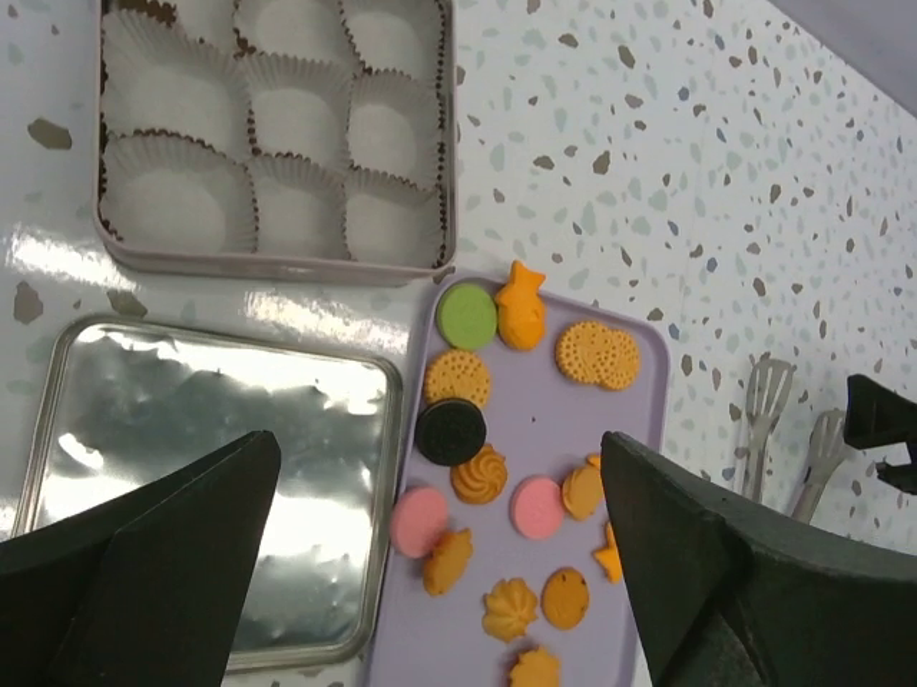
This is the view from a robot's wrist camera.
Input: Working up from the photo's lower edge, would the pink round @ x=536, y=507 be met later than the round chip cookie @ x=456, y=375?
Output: no
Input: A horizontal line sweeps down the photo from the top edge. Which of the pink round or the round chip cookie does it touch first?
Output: the round chip cookie
